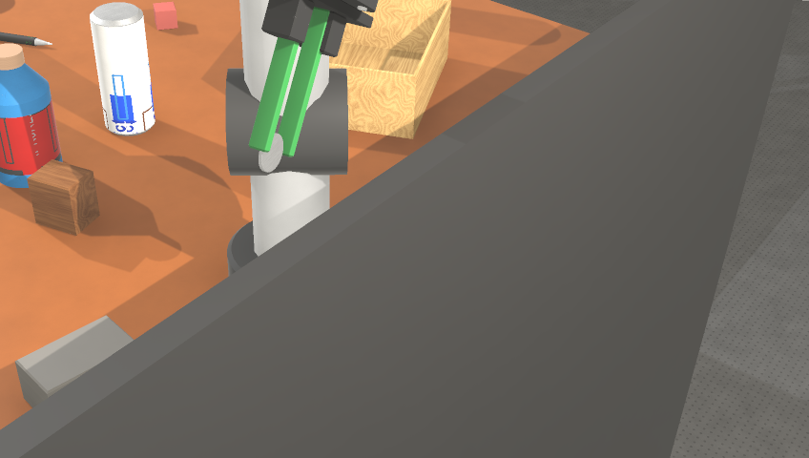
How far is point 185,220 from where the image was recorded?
1.013 meters

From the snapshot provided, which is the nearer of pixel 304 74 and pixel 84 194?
pixel 304 74

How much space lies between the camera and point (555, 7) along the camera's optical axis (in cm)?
354.3

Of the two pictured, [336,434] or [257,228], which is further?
[257,228]

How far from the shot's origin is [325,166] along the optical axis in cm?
83.7

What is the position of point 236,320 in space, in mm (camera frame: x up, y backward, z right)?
(-48, -552, -88)

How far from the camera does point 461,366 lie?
0.826 meters

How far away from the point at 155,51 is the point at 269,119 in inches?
33.49

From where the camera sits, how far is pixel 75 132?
1.136m

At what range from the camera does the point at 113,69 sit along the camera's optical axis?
1082 mm

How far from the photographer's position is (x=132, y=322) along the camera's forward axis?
89.2 cm

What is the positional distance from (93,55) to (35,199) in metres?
0.355

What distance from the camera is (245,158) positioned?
82.5 centimetres

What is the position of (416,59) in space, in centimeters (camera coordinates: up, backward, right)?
(20.9, -130.0, 1.5)

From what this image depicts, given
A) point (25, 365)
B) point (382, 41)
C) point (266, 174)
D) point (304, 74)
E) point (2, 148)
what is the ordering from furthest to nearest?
point (382, 41)
point (2, 148)
point (266, 174)
point (25, 365)
point (304, 74)

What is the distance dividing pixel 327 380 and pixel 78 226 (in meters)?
0.425

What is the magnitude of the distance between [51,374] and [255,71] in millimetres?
271
